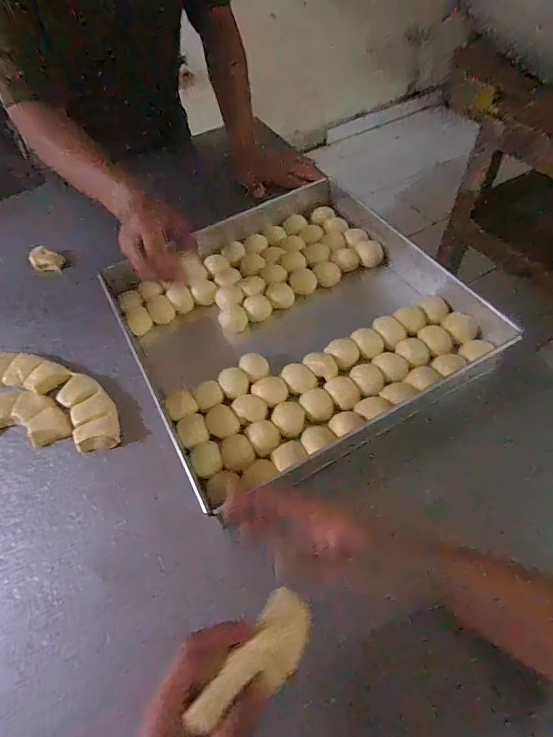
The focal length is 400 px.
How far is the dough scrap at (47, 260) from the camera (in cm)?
68.4
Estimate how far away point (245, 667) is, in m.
0.259
